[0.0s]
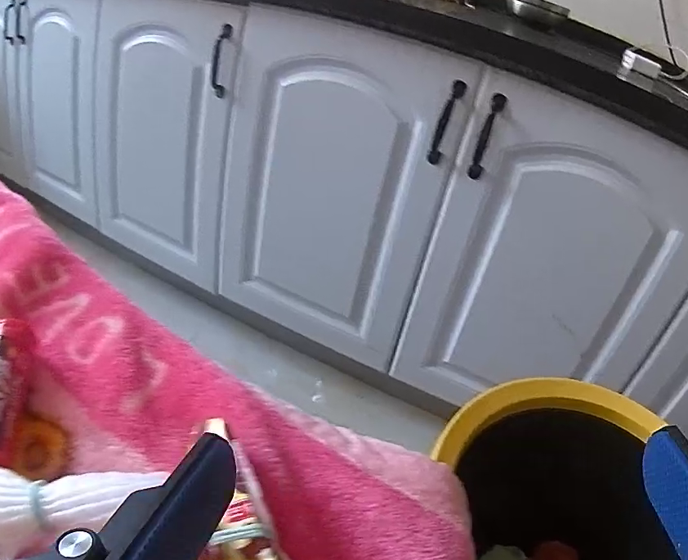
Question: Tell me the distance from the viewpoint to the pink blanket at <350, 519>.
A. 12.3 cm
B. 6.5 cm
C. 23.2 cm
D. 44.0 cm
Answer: C.

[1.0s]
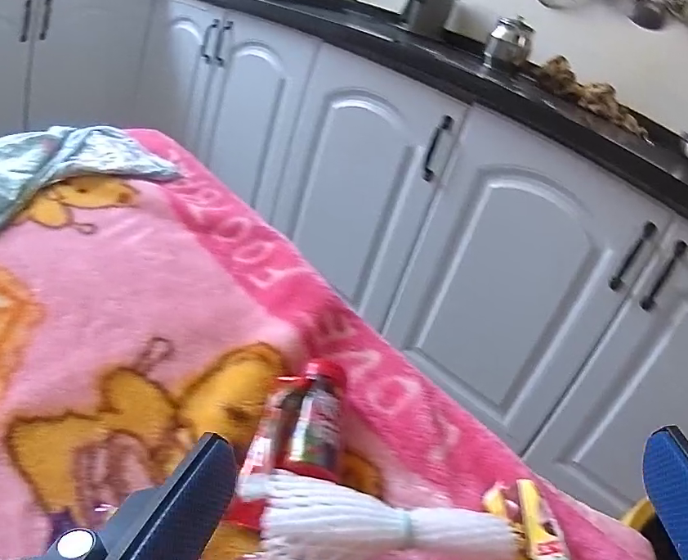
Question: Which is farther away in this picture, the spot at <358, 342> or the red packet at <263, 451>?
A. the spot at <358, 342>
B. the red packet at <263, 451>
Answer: A.

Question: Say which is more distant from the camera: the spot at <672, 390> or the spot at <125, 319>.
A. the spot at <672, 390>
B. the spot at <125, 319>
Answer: A.

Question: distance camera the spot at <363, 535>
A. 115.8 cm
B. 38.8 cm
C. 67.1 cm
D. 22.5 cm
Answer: D.

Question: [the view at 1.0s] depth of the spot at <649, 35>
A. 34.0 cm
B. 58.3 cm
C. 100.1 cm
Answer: C.

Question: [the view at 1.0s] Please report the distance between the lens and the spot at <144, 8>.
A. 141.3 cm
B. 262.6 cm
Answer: A.

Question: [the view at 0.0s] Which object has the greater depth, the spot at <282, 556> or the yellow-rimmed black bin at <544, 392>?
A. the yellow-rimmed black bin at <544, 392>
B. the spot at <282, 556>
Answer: A.

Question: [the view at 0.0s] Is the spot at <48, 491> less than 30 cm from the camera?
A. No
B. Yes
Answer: B.

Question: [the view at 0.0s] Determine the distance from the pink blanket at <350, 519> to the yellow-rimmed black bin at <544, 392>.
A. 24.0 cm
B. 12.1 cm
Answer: A.

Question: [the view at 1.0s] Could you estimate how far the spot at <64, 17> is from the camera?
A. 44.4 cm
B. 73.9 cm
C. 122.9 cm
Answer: C.

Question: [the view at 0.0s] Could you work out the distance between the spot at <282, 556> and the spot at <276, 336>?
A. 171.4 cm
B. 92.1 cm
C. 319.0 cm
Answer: B.

